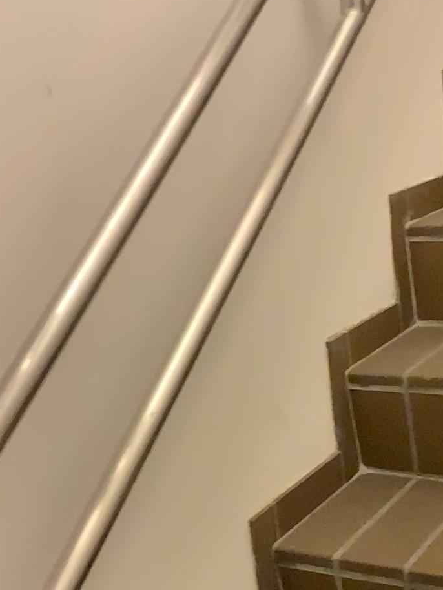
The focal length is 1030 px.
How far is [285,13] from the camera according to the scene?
1.47 m

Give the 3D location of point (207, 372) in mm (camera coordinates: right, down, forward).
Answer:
(-18, 98, 1321)

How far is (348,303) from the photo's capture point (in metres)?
1.67

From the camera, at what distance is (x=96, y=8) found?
1.15m

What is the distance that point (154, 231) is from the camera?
4.06 ft

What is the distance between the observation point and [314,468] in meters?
1.58

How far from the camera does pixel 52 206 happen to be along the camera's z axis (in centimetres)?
111

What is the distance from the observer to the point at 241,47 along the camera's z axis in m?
1.38

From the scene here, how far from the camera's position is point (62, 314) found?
3.55 ft

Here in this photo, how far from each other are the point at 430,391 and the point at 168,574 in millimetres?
554

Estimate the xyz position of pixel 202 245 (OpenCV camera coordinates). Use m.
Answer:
(-0.02, -0.06, 1.30)

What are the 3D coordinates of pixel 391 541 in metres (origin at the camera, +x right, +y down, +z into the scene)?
(0.24, 0.35, 1.42)

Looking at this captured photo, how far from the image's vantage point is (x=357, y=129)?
167 centimetres
